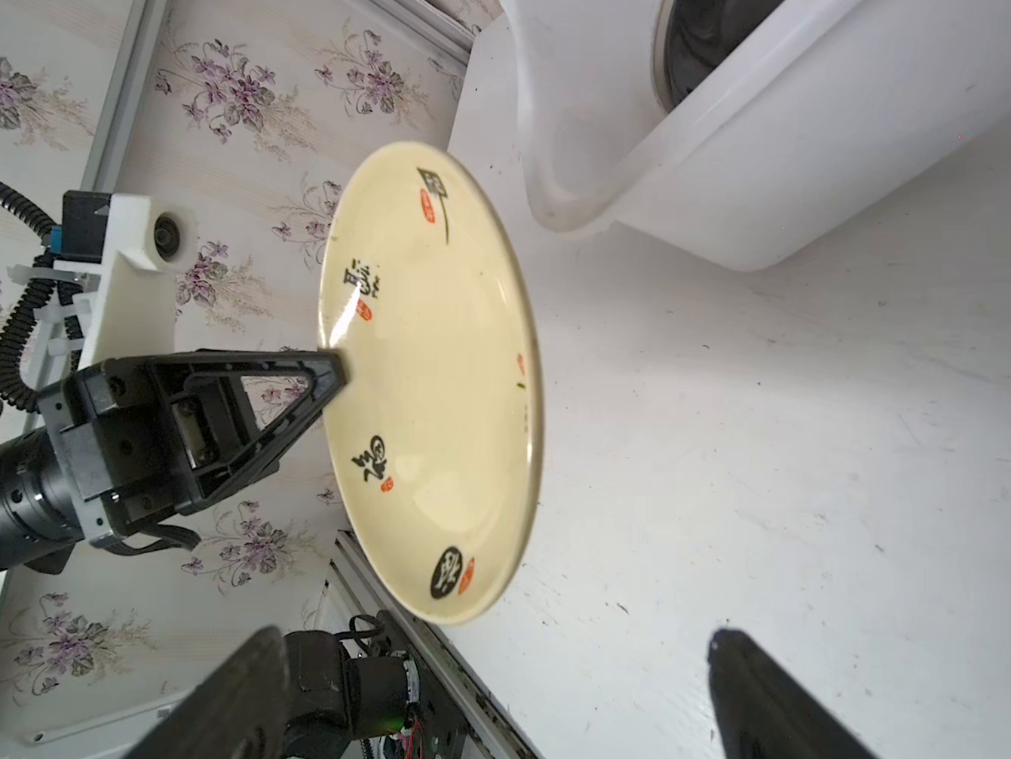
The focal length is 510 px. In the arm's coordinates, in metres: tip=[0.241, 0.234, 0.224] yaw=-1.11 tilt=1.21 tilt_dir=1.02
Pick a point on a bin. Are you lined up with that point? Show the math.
Bin: pixel (779, 152)
Going straight down, the gripper lands at: (917, 635)
Gap right in the picture ≈ 0.034 m (as if seen from straight overhead; perspective puts the point's pixel left of the landing spot)
Gap up in the picture ≈ 0.166 m
Picture right, in the arm's axes = (cos(yaw), sin(yaw)) = (cos(-1.11), sin(-1.11)) = (0.445, -0.896)
Picture up, in the arm's axes = (-sin(yaw), cos(yaw)) = (0.896, 0.445)
Move = gap right · picture right + gap up · picture up = 0.034 · (0.445, -0.896) + 0.166 · (0.896, 0.445) = (0.164, 0.043) m
New position = tip + move = (0.241, 0.234) + (0.164, 0.043) = (0.405, 0.277) m
Length of the move = √(0.164² + 0.043²) = 0.170 m
Lined up (within 0.02 m)? 0.170 ≥ 0.02, so no
